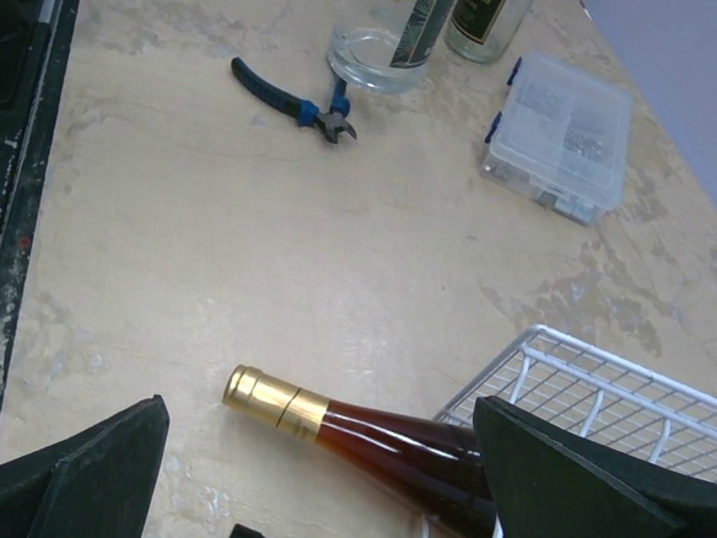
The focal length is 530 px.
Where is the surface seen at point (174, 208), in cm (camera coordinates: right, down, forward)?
(-15.4, -5.1, 43.7)

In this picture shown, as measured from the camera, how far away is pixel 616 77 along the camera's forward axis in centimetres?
75.2

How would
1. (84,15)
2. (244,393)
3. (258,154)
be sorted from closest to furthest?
(244,393) → (258,154) → (84,15)

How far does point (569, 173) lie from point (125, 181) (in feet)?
1.356

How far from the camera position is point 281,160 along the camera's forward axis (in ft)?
1.632

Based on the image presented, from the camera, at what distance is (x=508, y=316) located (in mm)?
465

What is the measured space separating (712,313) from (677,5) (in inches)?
16.71

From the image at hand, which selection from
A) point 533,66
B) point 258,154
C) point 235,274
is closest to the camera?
point 235,274

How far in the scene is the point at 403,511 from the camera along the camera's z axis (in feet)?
1.146

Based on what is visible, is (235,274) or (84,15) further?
(84,15)

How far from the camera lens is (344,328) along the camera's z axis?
0.416 metres

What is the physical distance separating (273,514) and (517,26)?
597 millimetres

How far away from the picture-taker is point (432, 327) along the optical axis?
0.438 metres

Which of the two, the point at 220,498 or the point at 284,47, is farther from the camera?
the point at 284,47

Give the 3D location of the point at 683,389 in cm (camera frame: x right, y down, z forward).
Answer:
(16.2, 6.1, 27.2)

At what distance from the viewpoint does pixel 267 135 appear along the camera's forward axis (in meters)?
0.510

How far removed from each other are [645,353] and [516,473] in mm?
426

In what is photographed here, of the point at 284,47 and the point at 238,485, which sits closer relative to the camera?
the point at 238,485

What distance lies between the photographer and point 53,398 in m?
0.330

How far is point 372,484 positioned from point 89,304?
0.236 m

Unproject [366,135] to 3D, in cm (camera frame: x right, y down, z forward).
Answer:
(0.7, -13.6, 54.7)

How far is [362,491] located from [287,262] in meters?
0.186

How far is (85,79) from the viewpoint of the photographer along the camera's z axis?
49.2cm
